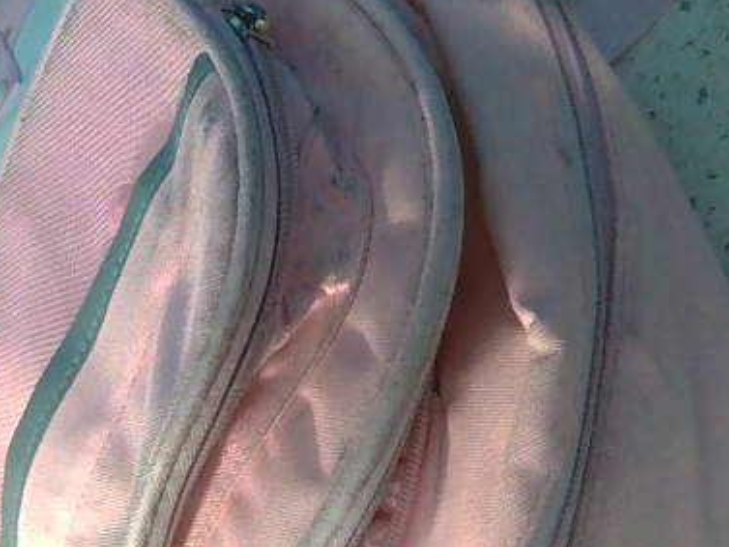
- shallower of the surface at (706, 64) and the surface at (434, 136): the surface at (434, 136)
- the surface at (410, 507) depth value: 166 millimetres
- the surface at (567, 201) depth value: 166 millimetres
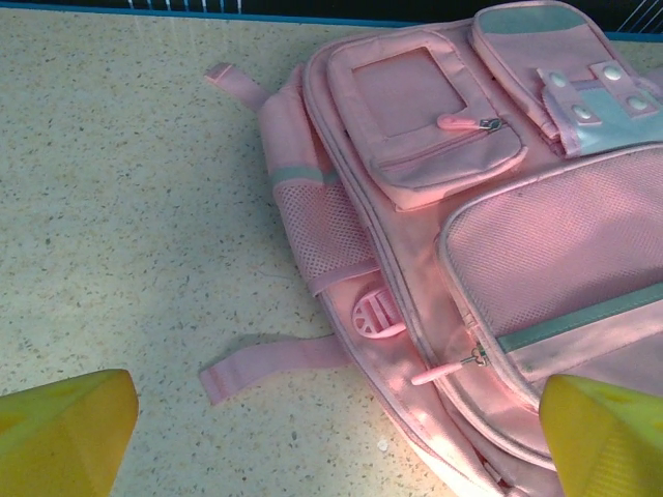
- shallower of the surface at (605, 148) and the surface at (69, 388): the surface at (69, 388)
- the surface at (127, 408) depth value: 92 millimetres
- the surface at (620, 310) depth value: 227 millimetres
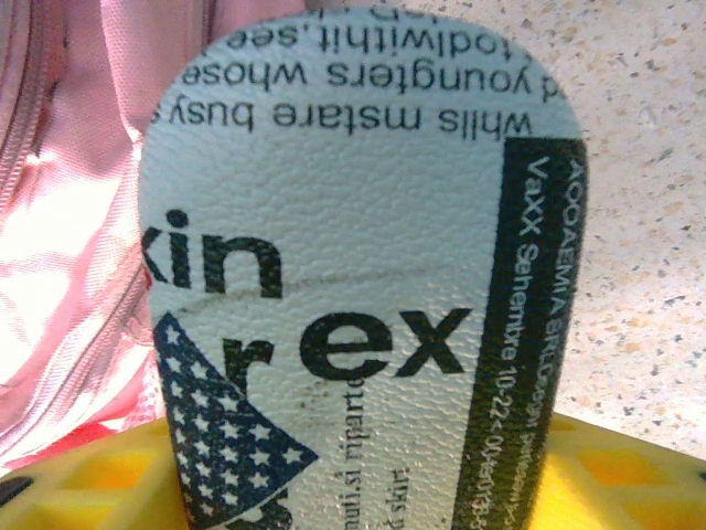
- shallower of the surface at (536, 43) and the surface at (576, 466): the surface at (576, 466)
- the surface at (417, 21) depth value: 49 millimetres
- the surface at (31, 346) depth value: 138 millimetres
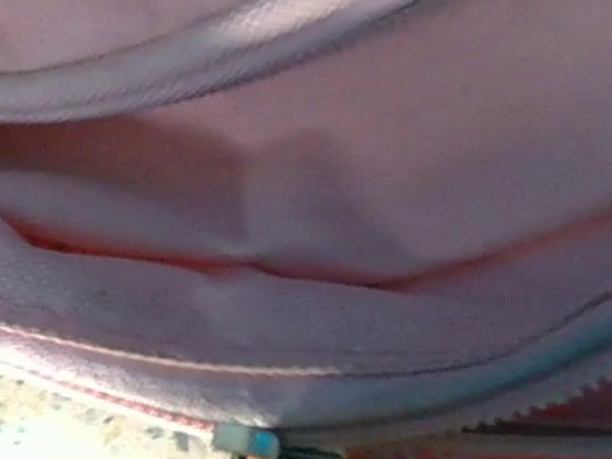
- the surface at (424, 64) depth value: 91 millimetres
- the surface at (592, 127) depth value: 88 millimetres
